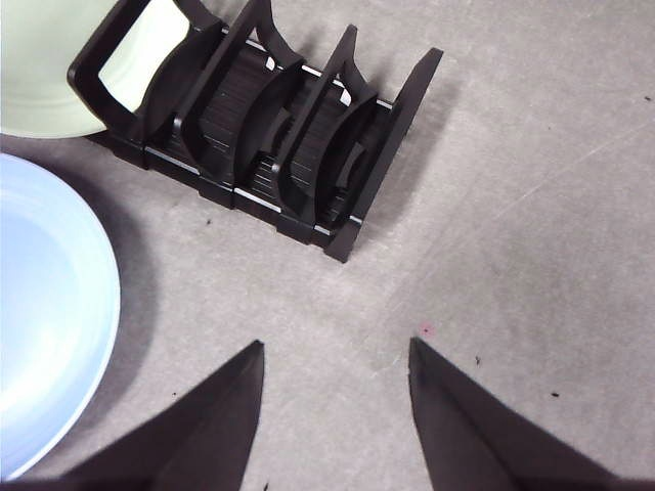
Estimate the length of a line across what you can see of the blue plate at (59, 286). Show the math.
Physical span ≈ 14.3 cm
Edge pixels: (59, 179), (59, 439)
Span in the image = 439 - 179 = 260 px
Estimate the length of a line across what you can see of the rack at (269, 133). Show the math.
Physical span ≈ 17.0 cm
Edge pixels: (103, 21), (393, 157)
Span in the image = sqrt((393 - 103)^2 + (157 - 21)^2) = 320 px
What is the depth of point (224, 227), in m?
0.307
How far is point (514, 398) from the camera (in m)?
0.294
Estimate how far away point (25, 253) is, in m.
0.284
